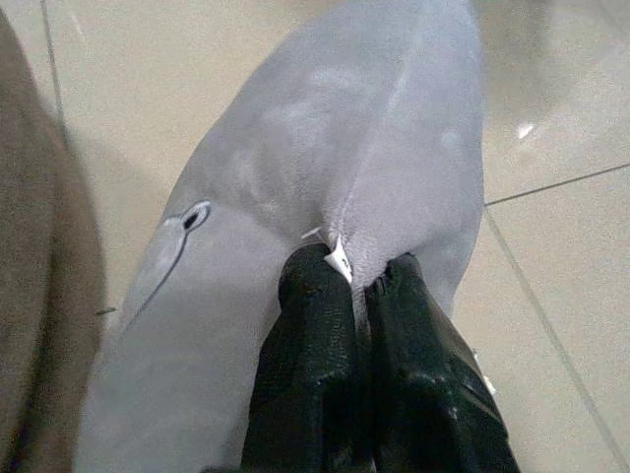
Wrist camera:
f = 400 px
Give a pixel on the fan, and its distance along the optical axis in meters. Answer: There isn't a fan in this view.
Are the camera and the surface at (355,304) less than 0.1 m apart? Answer: yes
